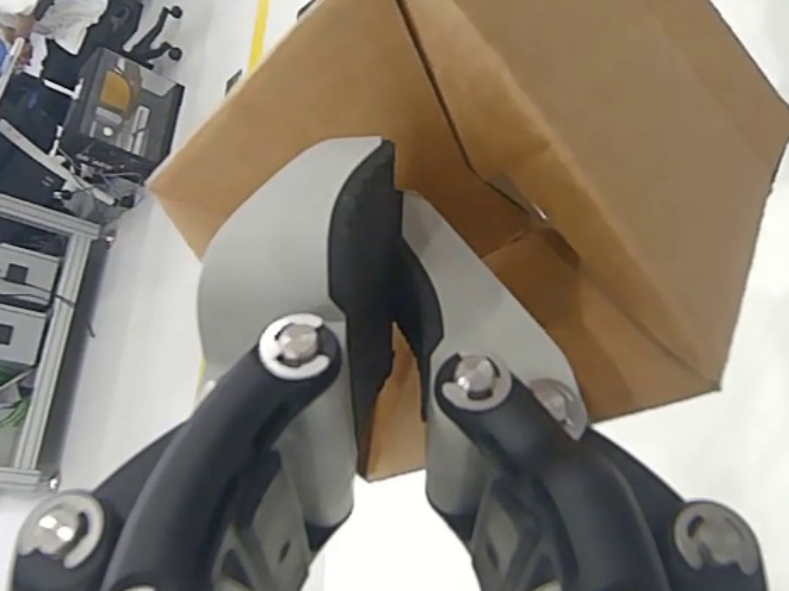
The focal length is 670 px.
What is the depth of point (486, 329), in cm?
9.8
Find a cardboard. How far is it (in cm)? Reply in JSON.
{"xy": [555, 83], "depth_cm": 10.8}
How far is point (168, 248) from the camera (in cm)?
266.6
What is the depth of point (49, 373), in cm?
281.7
